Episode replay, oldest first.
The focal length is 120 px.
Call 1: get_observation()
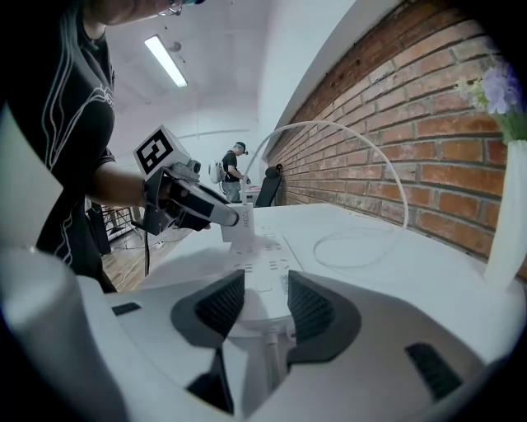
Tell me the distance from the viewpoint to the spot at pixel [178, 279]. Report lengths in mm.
around 145 mm
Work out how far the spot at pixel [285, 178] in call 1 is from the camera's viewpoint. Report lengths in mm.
around 1439 mm
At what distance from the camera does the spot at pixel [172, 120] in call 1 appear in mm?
around 2211 mm
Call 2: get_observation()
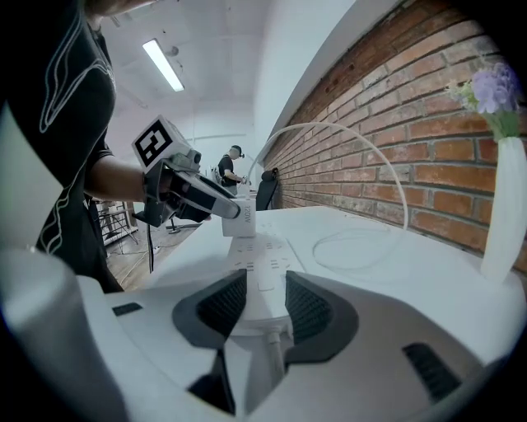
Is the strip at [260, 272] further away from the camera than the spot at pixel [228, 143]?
no
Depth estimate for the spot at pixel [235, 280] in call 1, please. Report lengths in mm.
around 89 mm
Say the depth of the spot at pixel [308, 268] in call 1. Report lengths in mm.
around 167 mm
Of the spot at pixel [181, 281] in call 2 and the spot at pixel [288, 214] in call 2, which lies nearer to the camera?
the spot at pixel [181, 281] in call 2
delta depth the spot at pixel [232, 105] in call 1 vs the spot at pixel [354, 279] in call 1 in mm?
around 2231 mm
